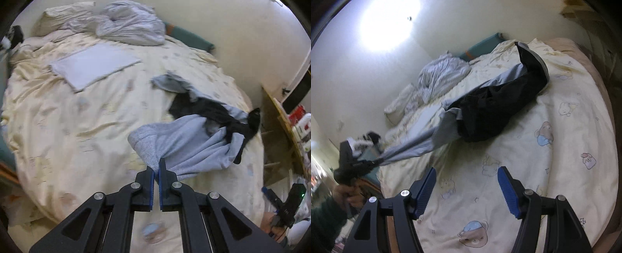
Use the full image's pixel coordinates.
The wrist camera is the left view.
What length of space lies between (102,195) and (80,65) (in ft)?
1.73

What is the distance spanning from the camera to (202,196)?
0.07 meters

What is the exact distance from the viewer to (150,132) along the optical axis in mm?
154

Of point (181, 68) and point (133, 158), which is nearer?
point (133, 158)

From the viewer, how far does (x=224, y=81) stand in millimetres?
796

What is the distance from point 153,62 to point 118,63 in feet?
0.63

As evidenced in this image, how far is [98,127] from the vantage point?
0.834ft

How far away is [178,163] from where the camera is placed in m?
0.15

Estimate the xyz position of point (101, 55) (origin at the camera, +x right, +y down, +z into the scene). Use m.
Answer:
(-0.265, -0.369, 0.458)

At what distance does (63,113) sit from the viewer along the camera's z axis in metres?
0.24

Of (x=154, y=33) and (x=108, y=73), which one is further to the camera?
(x=154, y=33)

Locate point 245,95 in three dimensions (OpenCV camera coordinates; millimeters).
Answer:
(835, -331, 860)

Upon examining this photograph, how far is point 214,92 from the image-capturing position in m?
0.58

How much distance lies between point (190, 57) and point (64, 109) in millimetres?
970

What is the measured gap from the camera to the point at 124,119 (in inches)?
11.82

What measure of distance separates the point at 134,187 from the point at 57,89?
0.39m

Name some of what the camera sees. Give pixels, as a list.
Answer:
- grey garment (186,144)

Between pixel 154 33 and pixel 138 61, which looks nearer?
pixel 138 61
